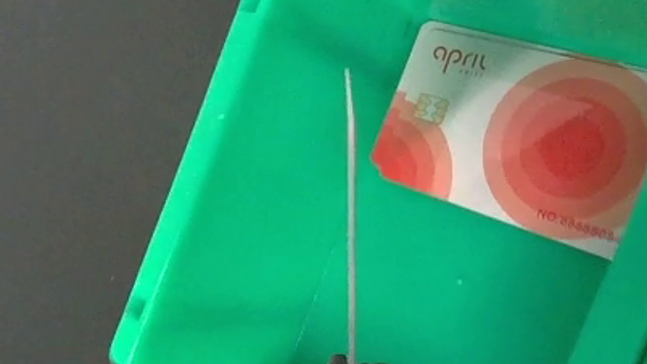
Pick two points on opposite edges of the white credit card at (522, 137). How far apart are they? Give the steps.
Real size ≈ 5.5 cm
Endpoints: (494, 216), (553, 51)
Size in pixels = √((553 - 494)² + (216 - 51)²) = 175 px
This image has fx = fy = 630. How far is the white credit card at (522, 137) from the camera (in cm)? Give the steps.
Distance = focal length · real size / size in pixels = 630 · 5.5 / 175 = 19.8 cm
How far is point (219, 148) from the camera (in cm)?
17.0
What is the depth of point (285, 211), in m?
0.200
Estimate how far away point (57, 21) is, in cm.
35.0
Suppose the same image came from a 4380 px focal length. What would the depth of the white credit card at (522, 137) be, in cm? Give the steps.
Distance = focal length · real size / size in pixels = 4380 · 5.5 / 175 = 137.7 cm
